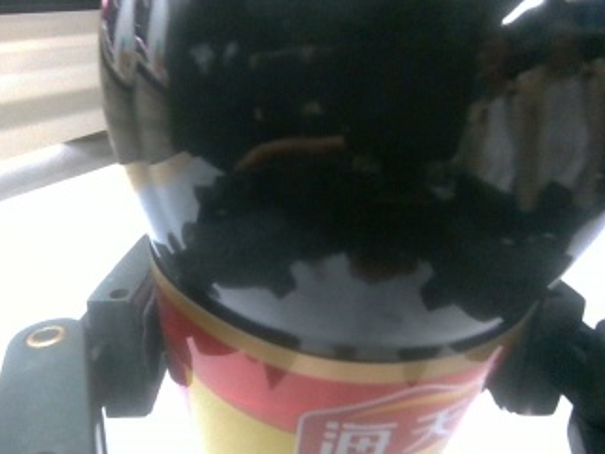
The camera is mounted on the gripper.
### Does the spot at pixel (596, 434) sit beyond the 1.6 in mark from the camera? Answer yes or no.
yes

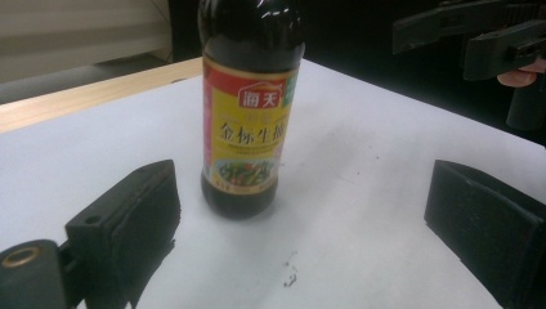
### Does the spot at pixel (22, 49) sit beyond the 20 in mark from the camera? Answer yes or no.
yes

